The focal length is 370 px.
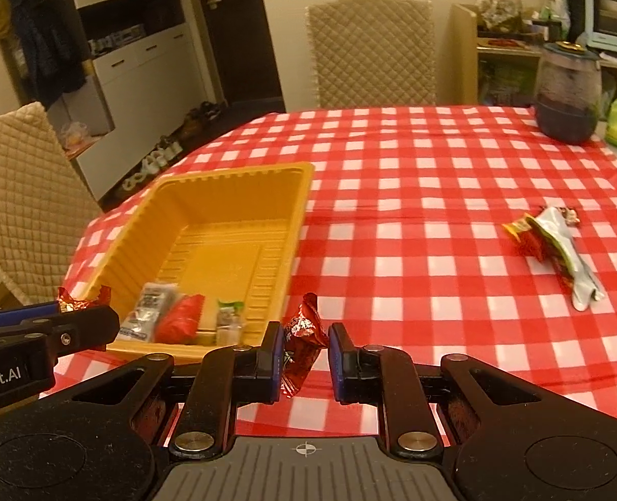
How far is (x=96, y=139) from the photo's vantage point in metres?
2.043

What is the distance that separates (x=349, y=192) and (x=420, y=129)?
23.6 cm

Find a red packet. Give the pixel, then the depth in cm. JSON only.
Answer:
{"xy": [182, 324], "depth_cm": 31.8}

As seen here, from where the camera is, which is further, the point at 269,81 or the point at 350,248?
the point at 269,81

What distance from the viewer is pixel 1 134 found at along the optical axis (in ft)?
2.358

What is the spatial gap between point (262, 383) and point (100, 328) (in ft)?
0.374

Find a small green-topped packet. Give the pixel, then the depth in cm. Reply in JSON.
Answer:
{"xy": [229, 319], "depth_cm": 33.9}

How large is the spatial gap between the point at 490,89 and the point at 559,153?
935 mm

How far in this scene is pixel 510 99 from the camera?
4.174ft

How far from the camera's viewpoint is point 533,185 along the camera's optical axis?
17.97 inches

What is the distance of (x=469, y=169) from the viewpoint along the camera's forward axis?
509 mm

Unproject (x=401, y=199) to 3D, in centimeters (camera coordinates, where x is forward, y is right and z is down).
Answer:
(47.4, 11.8, -6.5)

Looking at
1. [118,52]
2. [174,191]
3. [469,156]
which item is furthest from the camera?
[118,52]

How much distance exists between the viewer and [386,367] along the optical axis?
8.8 cm

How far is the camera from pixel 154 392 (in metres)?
0.075

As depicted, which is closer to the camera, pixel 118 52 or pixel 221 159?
pixel 221 159

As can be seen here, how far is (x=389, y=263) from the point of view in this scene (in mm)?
392

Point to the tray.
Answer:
[291,214]

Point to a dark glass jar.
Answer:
[566,92]

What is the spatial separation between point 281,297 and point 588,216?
397 mm

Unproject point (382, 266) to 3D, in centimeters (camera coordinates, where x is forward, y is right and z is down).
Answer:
(39.1, 7.7, 1.7)
